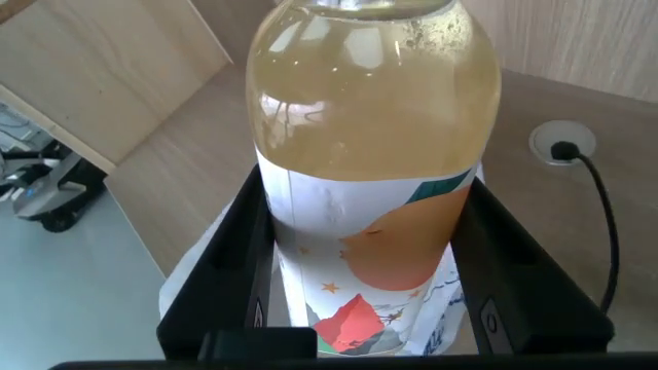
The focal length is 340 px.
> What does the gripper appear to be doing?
Grasping a bottle of liquid.
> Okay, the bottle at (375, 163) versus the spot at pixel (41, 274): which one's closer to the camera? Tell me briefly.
The nearer one is the bottle at (375, 163).
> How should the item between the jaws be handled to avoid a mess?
Keep it upright and grip it gently.
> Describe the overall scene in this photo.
A clear container of pale yellow liquid with a colourful illustrated label sits between two black gripper jaws. Behind it are wood-grain surfaces, a crumpled white item with blue markings, and a black cable coming from a round white fitting. Some grey and black equipment is partly visible at the left edge.
